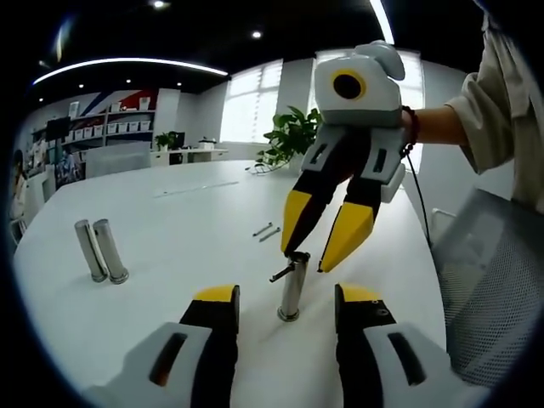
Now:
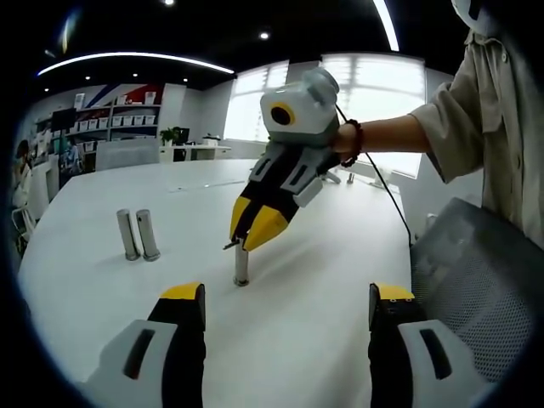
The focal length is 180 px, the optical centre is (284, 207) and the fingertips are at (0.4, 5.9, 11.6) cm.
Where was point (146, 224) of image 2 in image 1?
[105, 238]
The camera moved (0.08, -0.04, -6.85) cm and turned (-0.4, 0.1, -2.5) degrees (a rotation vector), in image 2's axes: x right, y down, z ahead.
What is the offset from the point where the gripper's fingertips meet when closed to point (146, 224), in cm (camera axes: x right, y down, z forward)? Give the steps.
Match in image 1: (105, 238)
Lens distortion: too large to triangulate
Depth by eye ≈ 16.9 cm
Right of the camera ≈ -16.6 cm
Down from the camera ≈ 2.1 cm
From the fingertips = (right, down, depth) − fingertips = (-16.6, 2.1, 16.9) − (0.4, 5.9, 11.6) = (-17.0, -3.8, 5.3) cm
Is that point where the fingertips would close? no
